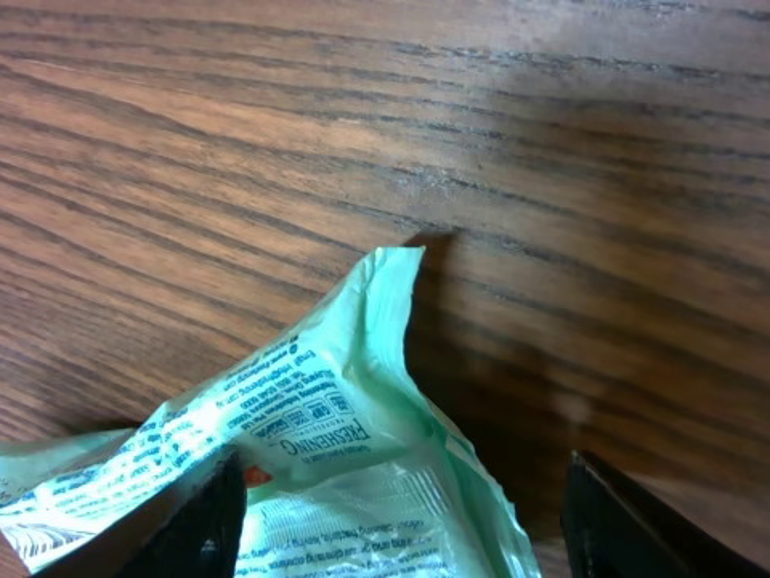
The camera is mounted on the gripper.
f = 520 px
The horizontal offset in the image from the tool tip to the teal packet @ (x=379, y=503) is 0.4 cm to the left.
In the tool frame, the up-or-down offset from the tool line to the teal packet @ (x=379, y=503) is 0.6 cm down.
